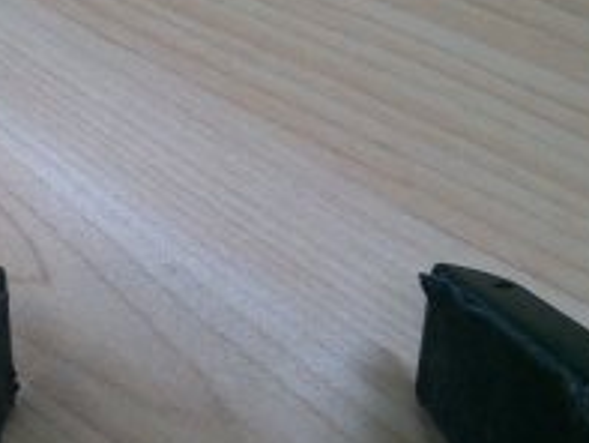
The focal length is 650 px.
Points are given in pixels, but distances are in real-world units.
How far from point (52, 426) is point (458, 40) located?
0.407 ft

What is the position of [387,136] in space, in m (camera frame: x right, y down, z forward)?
(0.018, -0.017, 0.141)

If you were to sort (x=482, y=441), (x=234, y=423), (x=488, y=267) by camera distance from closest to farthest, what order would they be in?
1. (x=482, y=441)
2. (x=234, y=423)
3. (x=488, y=267)

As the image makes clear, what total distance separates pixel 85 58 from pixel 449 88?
0.080 meters

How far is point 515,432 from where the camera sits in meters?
0.075

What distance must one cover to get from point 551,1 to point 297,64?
68 millimetres

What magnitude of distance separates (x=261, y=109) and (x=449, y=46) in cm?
4.9

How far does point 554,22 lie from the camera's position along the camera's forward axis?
17.1 centimetres

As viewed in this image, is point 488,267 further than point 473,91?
No

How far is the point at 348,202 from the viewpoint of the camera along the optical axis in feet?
0.427

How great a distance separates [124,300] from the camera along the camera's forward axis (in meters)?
0.110

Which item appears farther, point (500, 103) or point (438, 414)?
point (500, 103)

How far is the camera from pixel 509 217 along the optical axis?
13.5 cm

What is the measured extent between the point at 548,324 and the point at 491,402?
0.011m

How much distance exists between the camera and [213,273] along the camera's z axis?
0.380 ft

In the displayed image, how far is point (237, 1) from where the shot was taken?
0.521ft

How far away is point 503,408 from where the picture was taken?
0.077 metres

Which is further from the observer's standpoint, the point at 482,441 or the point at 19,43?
the point at 19,43

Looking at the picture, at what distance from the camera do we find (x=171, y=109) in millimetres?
137

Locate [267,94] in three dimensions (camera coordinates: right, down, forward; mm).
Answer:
(-6, -27, 143)

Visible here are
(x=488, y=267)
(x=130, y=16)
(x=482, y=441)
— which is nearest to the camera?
(x=482, y=441)

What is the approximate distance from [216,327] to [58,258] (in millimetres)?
31

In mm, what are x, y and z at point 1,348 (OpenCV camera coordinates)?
(-37, 16, 77)
